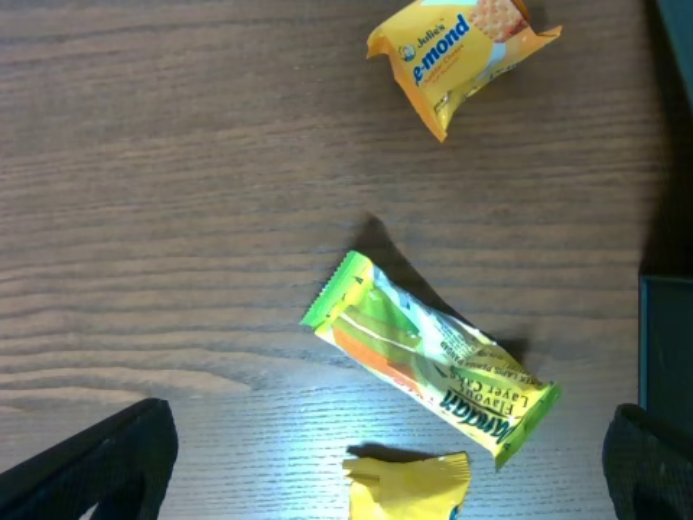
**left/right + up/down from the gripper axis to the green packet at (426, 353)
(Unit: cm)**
right 2.0 cm and down 6.6 cm

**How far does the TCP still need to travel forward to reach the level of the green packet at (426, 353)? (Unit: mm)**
111 mm

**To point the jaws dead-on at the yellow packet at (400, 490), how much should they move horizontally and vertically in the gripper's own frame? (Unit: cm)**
right 0.7 cm and down 12.9 cm

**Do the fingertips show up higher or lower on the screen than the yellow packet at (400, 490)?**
higher

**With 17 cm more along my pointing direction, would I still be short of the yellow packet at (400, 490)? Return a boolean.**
false

